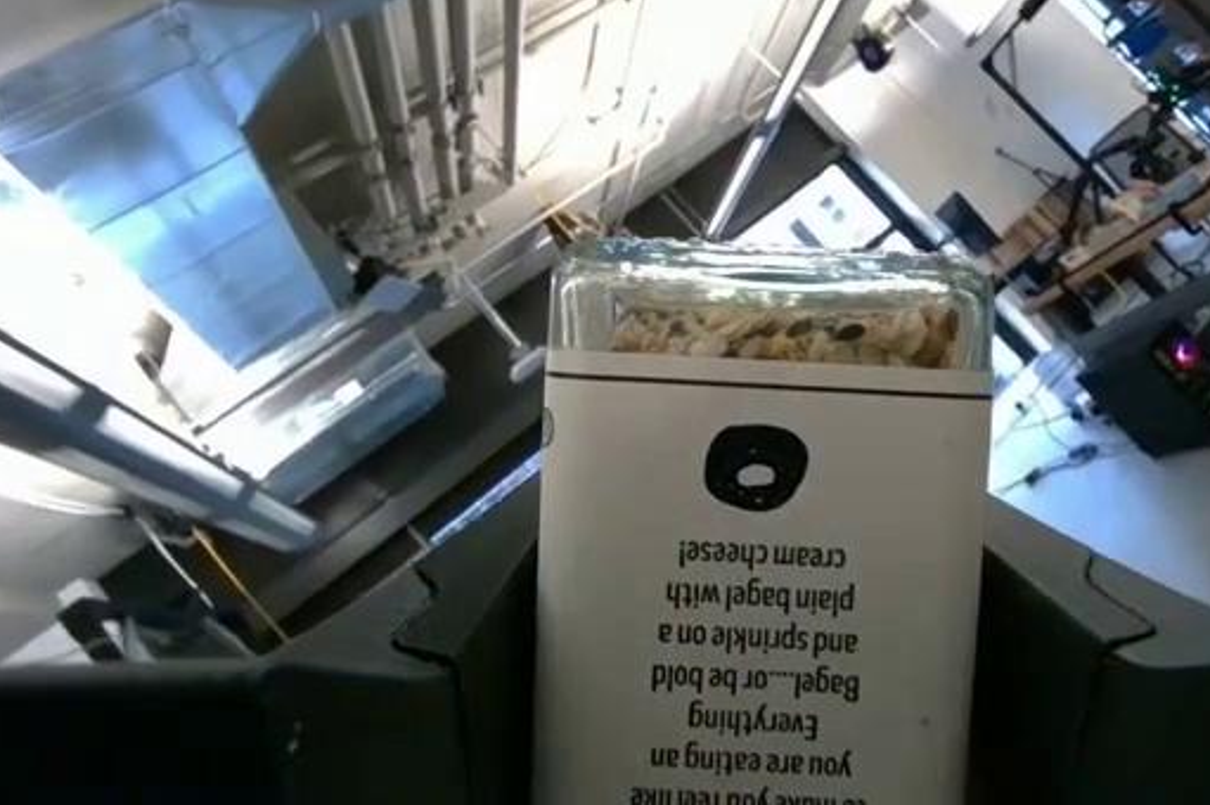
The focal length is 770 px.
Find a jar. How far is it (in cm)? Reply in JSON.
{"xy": [758, 543], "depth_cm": 7.1}
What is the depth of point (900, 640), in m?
0.071
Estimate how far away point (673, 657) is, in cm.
7.1
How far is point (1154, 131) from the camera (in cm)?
322.9
